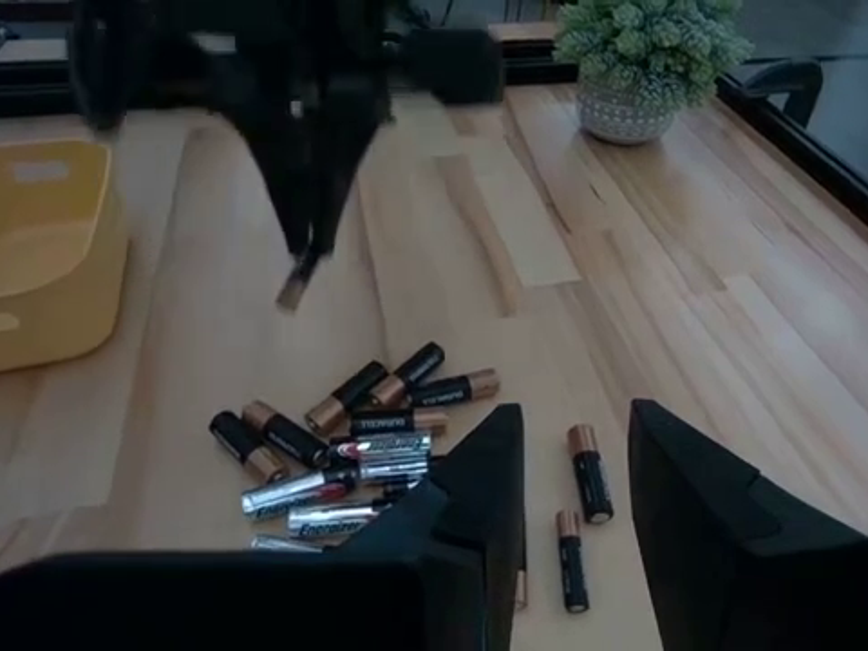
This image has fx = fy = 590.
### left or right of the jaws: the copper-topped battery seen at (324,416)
left

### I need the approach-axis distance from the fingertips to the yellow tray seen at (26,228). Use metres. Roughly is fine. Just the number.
0.29

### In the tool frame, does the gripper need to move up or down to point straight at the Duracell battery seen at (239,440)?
down

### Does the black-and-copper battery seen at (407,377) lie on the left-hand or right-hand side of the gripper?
left

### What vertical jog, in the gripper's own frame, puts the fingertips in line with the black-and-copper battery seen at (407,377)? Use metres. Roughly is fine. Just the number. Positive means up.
-0.08

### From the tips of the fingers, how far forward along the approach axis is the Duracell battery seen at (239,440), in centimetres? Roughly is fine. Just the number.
15

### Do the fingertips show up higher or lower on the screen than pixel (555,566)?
higher

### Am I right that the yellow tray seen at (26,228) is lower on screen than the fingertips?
nope

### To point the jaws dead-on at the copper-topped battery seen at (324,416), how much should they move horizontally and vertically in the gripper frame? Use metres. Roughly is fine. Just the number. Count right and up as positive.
[-0.10, -0.09]

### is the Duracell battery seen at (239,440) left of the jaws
yep

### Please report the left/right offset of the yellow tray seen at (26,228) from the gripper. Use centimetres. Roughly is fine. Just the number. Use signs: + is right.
-33

